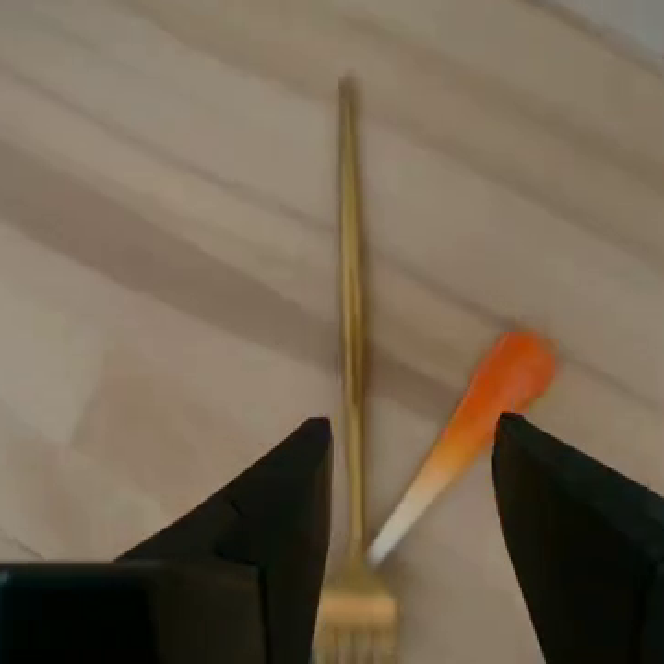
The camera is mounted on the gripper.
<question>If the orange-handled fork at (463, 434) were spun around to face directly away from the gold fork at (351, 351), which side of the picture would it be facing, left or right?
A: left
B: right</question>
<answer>B: right</answer>
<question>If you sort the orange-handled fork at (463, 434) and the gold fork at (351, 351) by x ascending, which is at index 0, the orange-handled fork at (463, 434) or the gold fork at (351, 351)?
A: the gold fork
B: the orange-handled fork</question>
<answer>A: the gold fork</answer>
